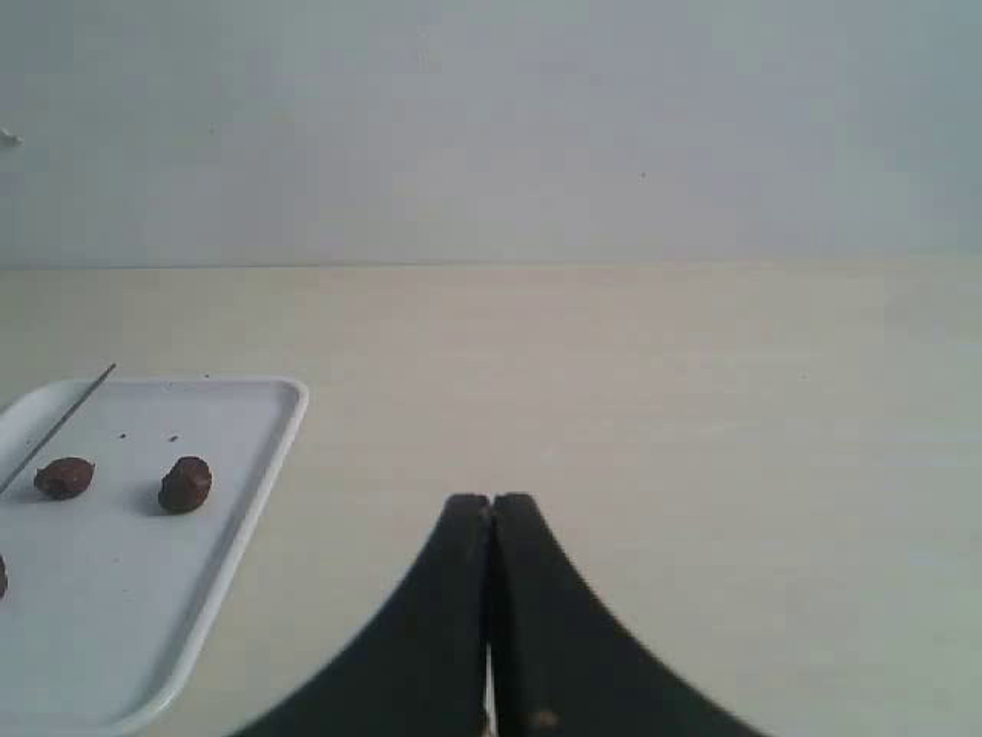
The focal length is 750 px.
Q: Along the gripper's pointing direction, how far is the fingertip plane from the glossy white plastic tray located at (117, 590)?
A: Something like 8.0 in.
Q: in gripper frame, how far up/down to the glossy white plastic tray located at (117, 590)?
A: The gripper should go 6.7 in down.
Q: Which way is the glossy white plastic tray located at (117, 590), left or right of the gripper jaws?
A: Left.
